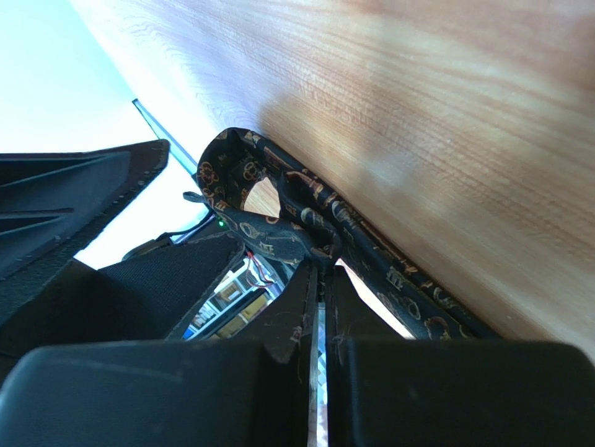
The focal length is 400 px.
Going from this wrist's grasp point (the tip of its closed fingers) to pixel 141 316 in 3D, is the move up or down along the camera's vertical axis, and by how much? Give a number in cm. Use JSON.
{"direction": "down", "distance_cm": 2.5}

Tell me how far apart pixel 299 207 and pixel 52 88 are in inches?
23.36

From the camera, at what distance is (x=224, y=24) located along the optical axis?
4.91 inches

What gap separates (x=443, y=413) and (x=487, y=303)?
3.12 inches

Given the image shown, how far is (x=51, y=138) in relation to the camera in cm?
61.8

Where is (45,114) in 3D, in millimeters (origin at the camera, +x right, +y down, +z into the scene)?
(-363, -158, 601)

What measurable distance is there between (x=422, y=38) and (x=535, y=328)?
68 mm

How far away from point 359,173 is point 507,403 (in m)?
0.088

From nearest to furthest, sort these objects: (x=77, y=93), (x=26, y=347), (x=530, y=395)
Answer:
(x=530, y=395)
(x=26, y=347)
(x=77, y=93)

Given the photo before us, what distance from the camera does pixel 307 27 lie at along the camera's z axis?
0.280ft

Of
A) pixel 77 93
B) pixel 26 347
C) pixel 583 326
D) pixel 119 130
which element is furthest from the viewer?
pixel 119 130

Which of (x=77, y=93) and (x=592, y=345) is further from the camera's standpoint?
(x=77, y=93)

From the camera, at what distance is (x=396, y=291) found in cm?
12.8

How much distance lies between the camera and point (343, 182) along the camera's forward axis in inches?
5.04

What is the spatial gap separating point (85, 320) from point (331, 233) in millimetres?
127

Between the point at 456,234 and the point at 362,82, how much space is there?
0.040 metres

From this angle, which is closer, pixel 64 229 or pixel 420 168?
pixel 420 168

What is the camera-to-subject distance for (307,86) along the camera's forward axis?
0.344 feet

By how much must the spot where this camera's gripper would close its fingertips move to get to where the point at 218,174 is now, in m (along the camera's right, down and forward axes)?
(-0.044, -0.038, 0.025)

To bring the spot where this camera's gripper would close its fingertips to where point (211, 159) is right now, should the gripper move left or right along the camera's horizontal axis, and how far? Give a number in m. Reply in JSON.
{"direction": "left", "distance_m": 0.047}

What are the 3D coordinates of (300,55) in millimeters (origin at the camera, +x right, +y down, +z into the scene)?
(1, -40, 96)

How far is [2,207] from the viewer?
13.9 centimetres

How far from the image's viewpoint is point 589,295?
2.57 inches

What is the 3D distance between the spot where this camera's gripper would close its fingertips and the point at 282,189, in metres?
0.034

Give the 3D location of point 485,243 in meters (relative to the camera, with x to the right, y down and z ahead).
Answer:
(0.040, 0.004, 0.082)

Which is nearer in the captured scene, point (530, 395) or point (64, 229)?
point (530, 395)

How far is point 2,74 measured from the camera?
0.553 meters
